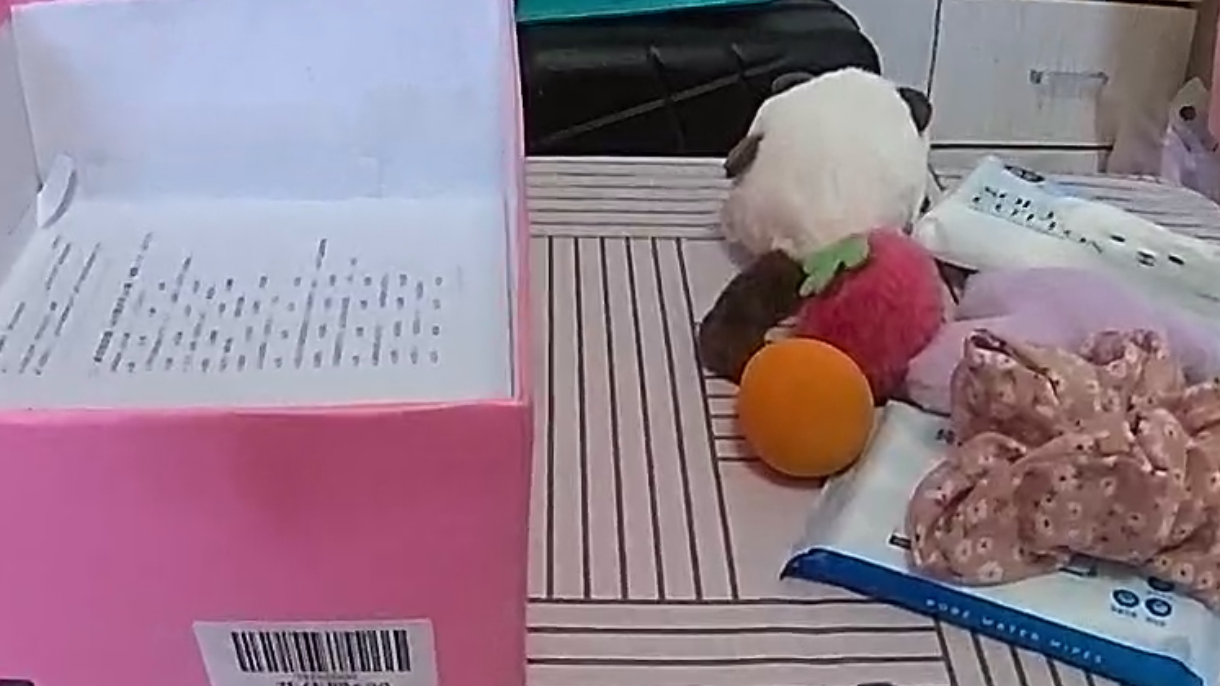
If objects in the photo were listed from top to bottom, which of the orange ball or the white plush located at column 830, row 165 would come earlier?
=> The white plush
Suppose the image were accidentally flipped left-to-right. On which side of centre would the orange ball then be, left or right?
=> Left
